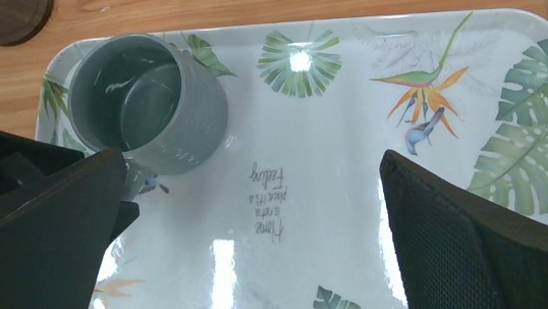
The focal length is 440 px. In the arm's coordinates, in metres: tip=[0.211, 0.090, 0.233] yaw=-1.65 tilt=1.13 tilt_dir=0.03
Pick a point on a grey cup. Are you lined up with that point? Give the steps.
Grey cup: at (147, 98)
Spot straight below the gripper: (314, 194)
Offset right in the image: about -0.145 m
Offset up in the image: about 0.083 m
Image right, in the arm's axes = (cos(yaw), sin(yaw)) = (cos(-1.65), sin(-1.65)) = (-0.079, -0.997)
Image up, in the arm's axes = (-sin(yaw), cos(yaw)) = (0.997, -0.079)
Move = offset right * image right + offset up * image up = -0.145 * (-0.079, -0.997) + 0.083 * (0.997, -0.079) = (0.094, 0.138) m
Target = tip + move = (0.211, 0.090) + (0.094, 0.138) = (0.305, 0.228) m
Distance to move = sqrt(0.094^2 + 0.138^2) = 0.167 m
Lined up (within 0.02 m)? 0.167 >= 0.02, so no
